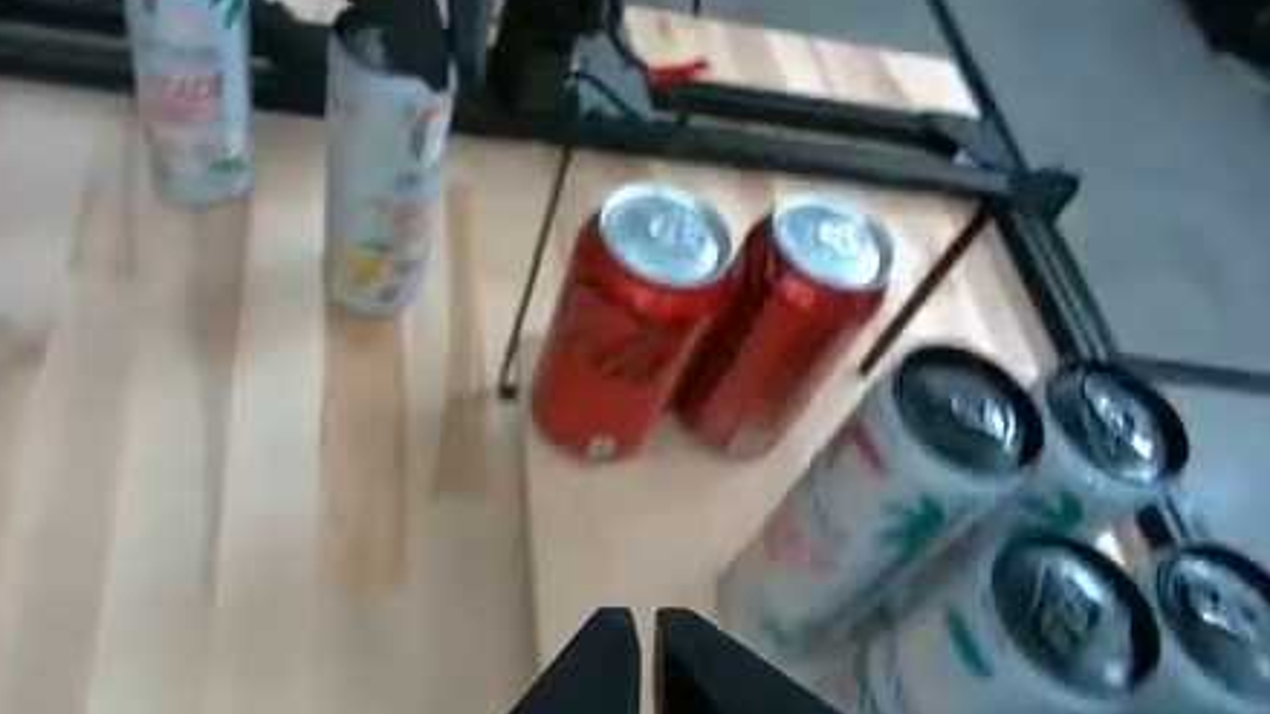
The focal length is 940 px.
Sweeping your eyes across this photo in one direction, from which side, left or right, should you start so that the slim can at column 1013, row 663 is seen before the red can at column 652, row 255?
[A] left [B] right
[B]
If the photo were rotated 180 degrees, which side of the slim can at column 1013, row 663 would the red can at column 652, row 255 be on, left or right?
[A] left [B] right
[B]
